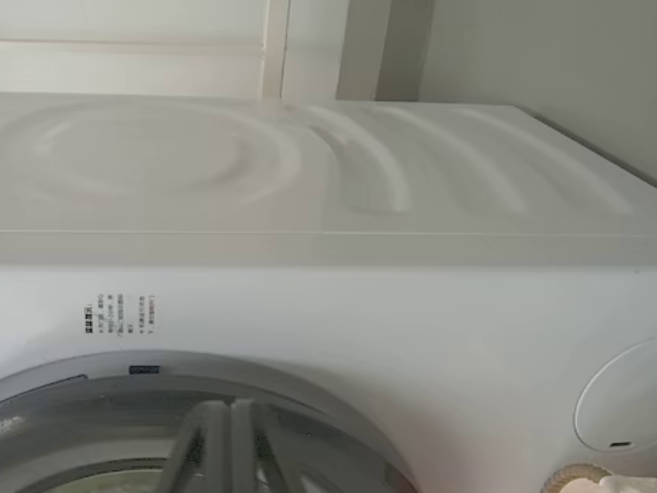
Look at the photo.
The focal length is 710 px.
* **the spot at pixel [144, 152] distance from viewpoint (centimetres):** 57.3
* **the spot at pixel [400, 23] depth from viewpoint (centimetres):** 106.3
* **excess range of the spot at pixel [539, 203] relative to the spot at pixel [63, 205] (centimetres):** 8.0
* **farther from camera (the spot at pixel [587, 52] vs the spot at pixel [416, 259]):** spot at pixel [587, 52]
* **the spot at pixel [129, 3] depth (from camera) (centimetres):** 106.2
